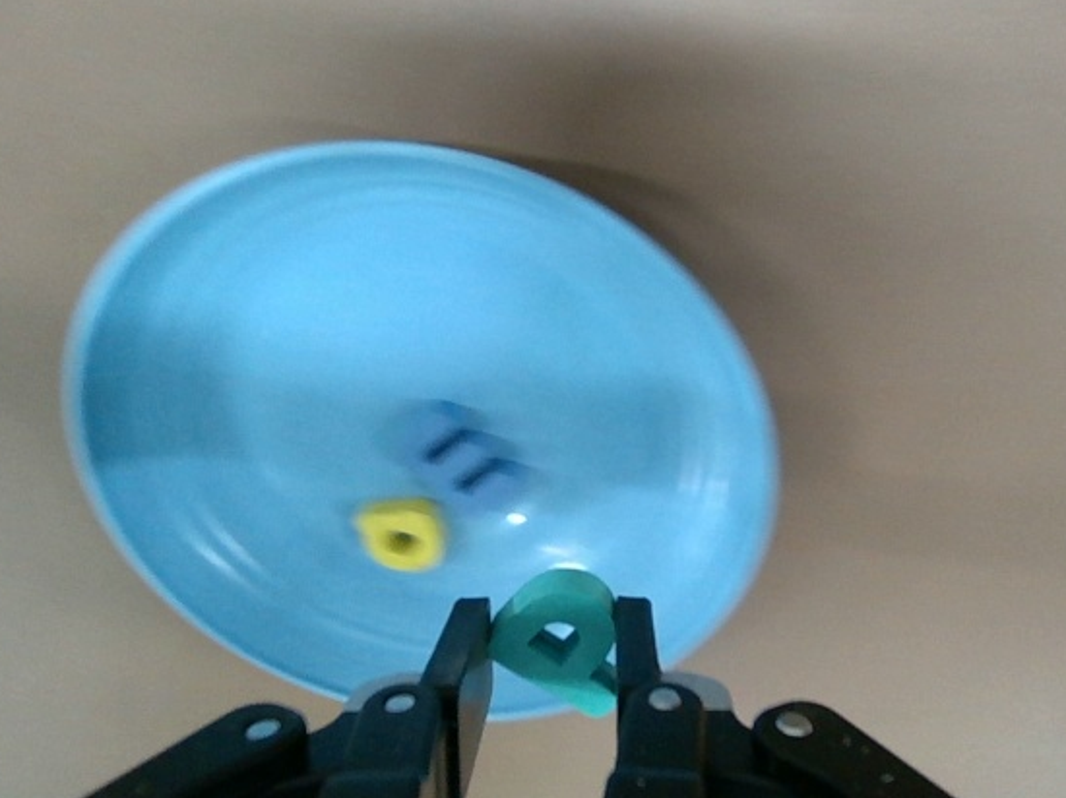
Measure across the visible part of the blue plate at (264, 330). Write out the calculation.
True size ~ 18.9 cm
Opposite edges: (71, 447), (756, 378)
Size in the image = sqrt((756 - 71)**2 + (447 - 378)**2) = 688 px
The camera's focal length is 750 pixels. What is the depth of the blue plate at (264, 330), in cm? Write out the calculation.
Distance = focal length * true size / size in the image = 750 * 18.9 / 688 = 20.6 cm
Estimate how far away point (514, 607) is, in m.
0.147
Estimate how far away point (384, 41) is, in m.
0.183
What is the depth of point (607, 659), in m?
0.153
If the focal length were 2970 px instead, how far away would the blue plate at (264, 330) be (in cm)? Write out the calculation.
Distance = focal length * true size / size in the image = 2970 * 18.9 / 688 = 81.6 cm
